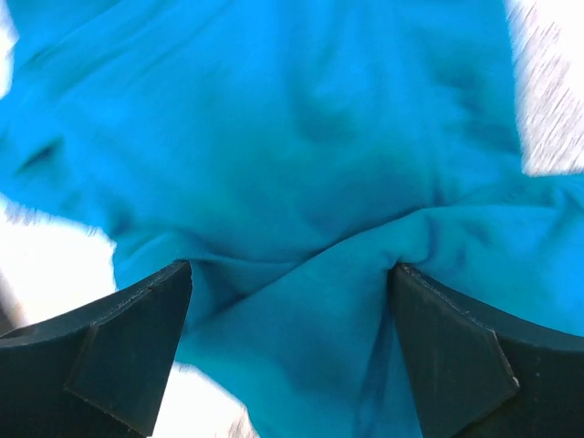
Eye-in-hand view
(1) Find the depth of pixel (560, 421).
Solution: 5.8 cm
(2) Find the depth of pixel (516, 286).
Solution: 13.6 cm
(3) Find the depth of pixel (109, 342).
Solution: 8.4 cm
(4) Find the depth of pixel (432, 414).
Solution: 10.3 cm
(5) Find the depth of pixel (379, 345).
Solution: 14.8 cm
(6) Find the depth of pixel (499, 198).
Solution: 14.2 cm
